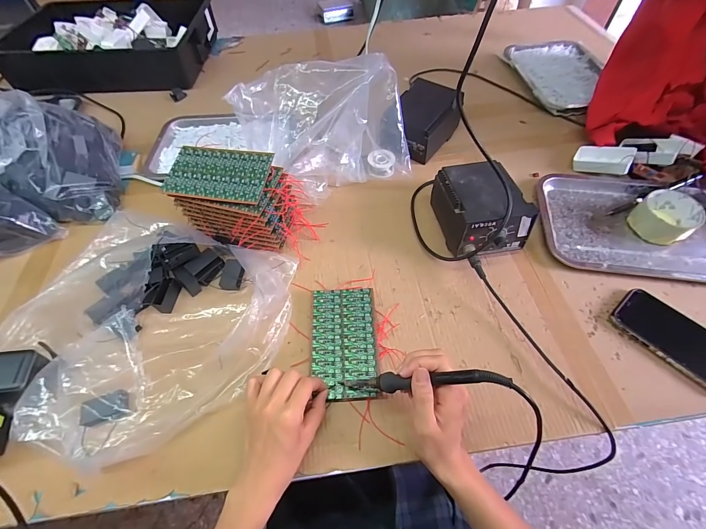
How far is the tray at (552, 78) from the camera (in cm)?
82.0
